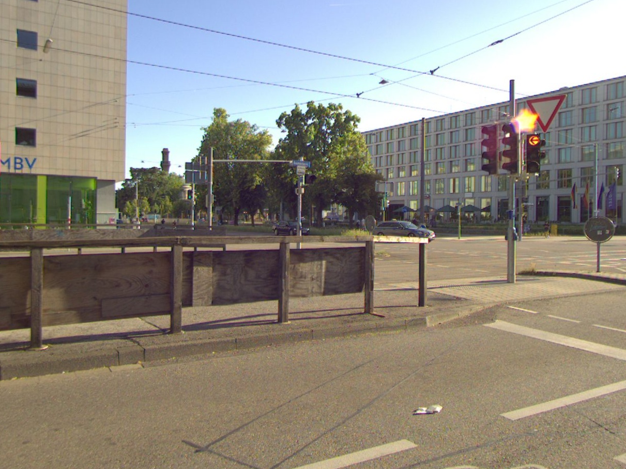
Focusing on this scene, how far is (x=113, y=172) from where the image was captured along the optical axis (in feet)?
124

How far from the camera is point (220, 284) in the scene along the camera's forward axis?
19.9 ft

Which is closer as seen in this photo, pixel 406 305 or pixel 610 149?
pixel 406 305

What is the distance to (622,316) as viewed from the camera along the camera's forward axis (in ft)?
26.3

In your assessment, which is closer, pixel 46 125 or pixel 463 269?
pixel 463 269

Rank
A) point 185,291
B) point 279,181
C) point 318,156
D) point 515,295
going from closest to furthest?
point 185,291 < point 515,295 < point 318,156 < point 279,181

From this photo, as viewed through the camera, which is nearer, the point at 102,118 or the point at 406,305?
the point at 406,305

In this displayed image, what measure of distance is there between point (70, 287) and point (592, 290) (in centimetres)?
976

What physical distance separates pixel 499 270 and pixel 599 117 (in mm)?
80821

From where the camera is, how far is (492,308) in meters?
8.40

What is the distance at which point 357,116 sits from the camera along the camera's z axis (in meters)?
67.9

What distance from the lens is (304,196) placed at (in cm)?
7102

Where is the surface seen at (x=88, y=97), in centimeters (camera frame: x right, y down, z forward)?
(-1672, -976, 3650)

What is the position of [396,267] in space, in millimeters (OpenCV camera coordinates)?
(2325, 896, 14617)

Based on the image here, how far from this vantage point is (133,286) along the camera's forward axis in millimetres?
5493

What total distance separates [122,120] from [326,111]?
3364 centimetres

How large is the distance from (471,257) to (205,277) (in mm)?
14360

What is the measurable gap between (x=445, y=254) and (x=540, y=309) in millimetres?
11328

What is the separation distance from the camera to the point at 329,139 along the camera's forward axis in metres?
66.1

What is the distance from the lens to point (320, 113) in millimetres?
66067

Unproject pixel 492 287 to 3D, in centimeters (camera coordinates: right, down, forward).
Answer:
(354, 100, 1042)

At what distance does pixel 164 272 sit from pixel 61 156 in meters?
34.8

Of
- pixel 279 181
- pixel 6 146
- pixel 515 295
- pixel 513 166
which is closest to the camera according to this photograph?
pixel 515 295
